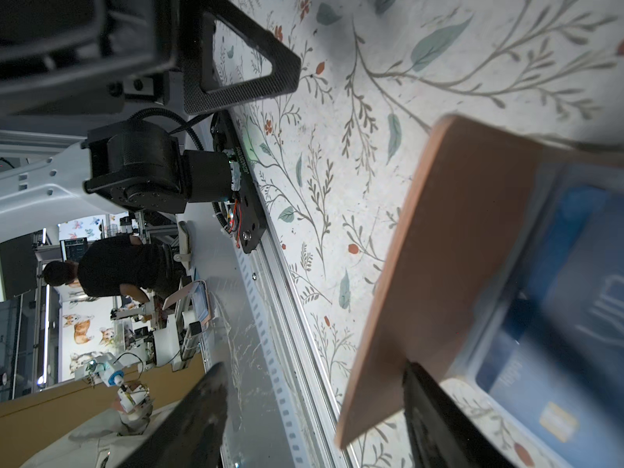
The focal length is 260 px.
I want to point straight at the blue VIP credit card near (605, 324). In my camera view, up or down?
(A) down
(B) up
Answer: B
Must the end effector translate rightward to align with the blue VIP credit card near (605, 324)?
(A) Yes
(B) No
Answer: A
